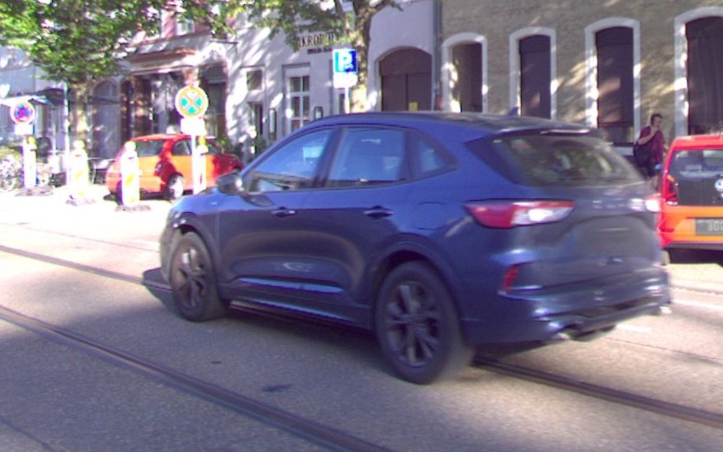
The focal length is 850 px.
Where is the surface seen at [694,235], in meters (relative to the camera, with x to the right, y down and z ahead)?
(1.82, 0.07, 4.48)

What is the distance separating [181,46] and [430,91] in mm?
12656

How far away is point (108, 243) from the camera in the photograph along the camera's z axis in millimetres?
14529

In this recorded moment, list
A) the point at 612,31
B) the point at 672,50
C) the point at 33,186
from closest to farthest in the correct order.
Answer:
the point at 672,50 < the point at 612,31 < the point at 33,186

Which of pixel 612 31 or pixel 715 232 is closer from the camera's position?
pixel 715 232

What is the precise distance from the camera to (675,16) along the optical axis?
1539 centimetres

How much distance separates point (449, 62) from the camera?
67.9 feet

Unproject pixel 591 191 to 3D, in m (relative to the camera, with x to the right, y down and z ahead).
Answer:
(1.18, -0.16, 4.25)

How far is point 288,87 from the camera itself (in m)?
26.4

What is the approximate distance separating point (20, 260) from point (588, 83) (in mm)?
10823

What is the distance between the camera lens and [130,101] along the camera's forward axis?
1328 inches

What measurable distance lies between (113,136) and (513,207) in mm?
33719

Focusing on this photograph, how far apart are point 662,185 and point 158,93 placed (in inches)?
1179

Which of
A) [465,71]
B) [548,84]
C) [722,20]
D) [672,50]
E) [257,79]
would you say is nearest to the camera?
[722,20]

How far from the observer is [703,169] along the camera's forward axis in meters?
4.88

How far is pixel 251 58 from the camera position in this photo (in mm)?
27508

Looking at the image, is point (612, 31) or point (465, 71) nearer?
point (612, 31)

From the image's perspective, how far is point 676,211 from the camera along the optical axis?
4.30 meters

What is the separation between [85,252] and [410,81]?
35.4 feet

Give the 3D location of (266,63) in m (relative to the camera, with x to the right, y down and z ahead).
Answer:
(-2.85, -4.89, 26.87)

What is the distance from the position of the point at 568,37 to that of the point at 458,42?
3.36m

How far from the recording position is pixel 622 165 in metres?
4.44

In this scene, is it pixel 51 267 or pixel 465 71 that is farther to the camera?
pixel 465 71
